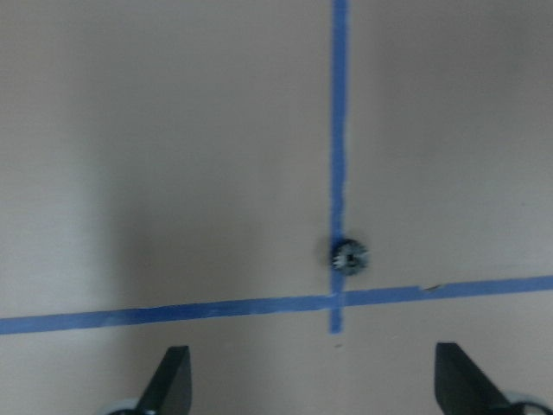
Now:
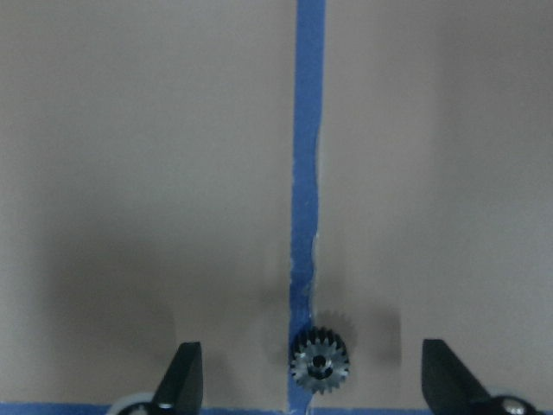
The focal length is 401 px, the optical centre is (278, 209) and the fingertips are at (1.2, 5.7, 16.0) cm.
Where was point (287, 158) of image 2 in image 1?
[326, 137]
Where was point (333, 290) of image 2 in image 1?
[356, 215]
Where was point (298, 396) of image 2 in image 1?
[337, 284]
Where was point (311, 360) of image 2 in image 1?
[345, 256]
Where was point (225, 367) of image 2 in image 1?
[290, 268]
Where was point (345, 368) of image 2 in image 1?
[365, 261]
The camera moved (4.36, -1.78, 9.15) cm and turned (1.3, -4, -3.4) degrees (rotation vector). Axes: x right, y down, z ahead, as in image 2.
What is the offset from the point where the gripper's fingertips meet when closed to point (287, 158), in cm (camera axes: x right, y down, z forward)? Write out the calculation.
Same point in image 1: (326, 137)
Lens distortion: small
With the camera's turn undone = (326, 137) rotated by (-1.3, 4, 3.4) degrees = (358, 149)
Disparity in x = 358 - 287 = 71 px
Pixels from centre = 358 - 278 = 80 px
Depth = (focal length · move right - pixels from centre · move ahead) / disparity = (401 · 4.36 - 80 · 9.15) / 71 = (1748.36 - 732) / 71 = 1016.36 / 71 = 14.3 cm
Right of the camera = (x - centre x) · depth / focal length = (287 - 278) · 14.3 / 401 = 0.3 cm
Down from the camera = (y - centre y) · depth / focal length = (158 - 209) · 14.3 / 401 = -1.8 cm
Offset = (right, down, depth) - fingertips = (0.3, -1.8, 14.3) - (1.2, 5.7, 16.0) = (-0.9, -7.5, -1.7) cm
Between the fingers? no
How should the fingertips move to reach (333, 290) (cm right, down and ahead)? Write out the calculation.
Same point in image 1: (356, 215)
Lens distortion: small
With the camera's turn undone = (356, 215) rotated by (-1.3, 4, 3.4) degrees = (385, 230)
Disparity in y = 230 - 290 = -60 px
Pixels from centre = 230 - 209 = 21 px
Depth = (focal length · move down - pixels from centre · move ahead) / disparity = (401 · (-1.78) - 21 · 9.15) / (-60) = (-713.78 - 192.15) / (-60) = -905.93 / (-60) = 15.1 cm
Right of the camera = (x - centre x) · depth / focal length = (333 - 278) · 15.1 / 401 = 2.1 cm
Down from the camera = (y - centre y) · depth / focal length = (290 - 209) · 15.1 / 401 = 3.1 cm
Offset = (right, down, depth) - fingertips = (2.1, 3.1, 15.1) - (1.2, 5.7, 16.0) = (0.9, -2.6, -0.9) cm
Between the fingers? no
